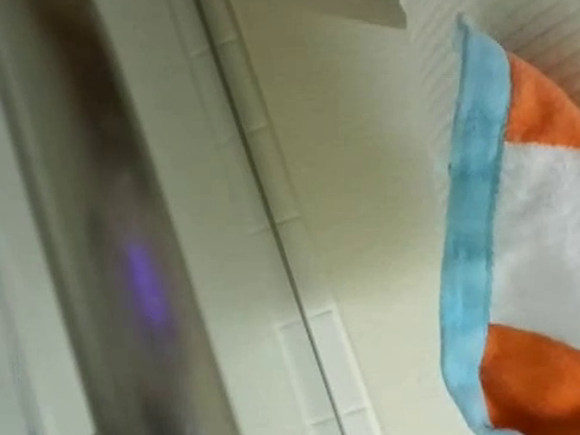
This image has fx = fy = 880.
Between the point at <461, 165> and the handle at pixel <79, 145>, how far is it? Approximately 313 millimeters
From the camera's point of view, is the handle at pixel <79, 145> more than 83 millimeters away? Yes
Between the point at <356, 147> and the point at <327, 147>, what's the distance? Approximately 30 millimeters
400 millimeters: is the point at <356, 147> farther than that from the camera? Yes
From this vantage point, how far off is the point at <561, 31>? Approximately 436 millimeters
